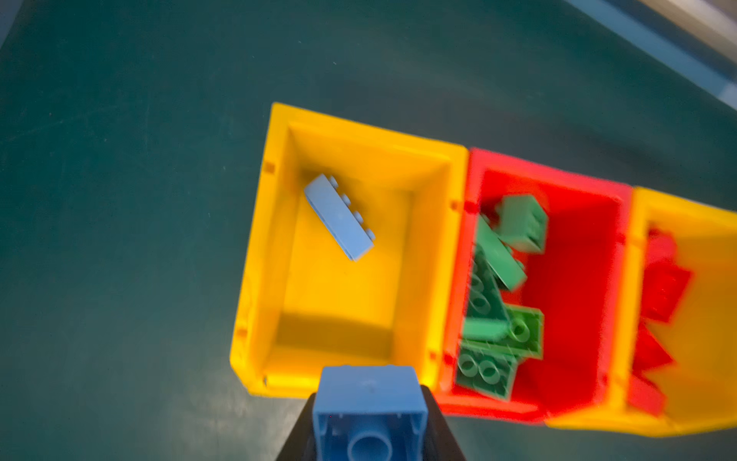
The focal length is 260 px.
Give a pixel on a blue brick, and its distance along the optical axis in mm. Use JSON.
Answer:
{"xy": [369, 393], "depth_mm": 72}

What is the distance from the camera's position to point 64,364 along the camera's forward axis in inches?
8.16

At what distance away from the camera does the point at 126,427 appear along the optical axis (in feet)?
0.696

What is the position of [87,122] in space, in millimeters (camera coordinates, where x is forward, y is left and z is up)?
(211, 227, 92)

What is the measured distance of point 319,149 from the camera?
0.184 m

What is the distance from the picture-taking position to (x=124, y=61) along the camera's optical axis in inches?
8.45

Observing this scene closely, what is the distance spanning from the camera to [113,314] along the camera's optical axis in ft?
0.693

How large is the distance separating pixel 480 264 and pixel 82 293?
32.0 cm

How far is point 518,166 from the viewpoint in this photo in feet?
0.565

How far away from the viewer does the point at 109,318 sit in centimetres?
21.1

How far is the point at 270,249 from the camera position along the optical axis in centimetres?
15.5

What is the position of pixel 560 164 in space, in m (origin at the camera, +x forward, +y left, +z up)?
(0.261, -0.198, 0.073)

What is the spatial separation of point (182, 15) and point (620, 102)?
42.8 cm

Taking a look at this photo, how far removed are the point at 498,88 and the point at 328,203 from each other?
201 mm

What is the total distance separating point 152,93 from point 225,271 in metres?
0.153

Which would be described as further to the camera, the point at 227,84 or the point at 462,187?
the point at 227,84

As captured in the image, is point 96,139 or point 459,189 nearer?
point 459,189

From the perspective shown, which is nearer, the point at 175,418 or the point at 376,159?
the point at 376,159
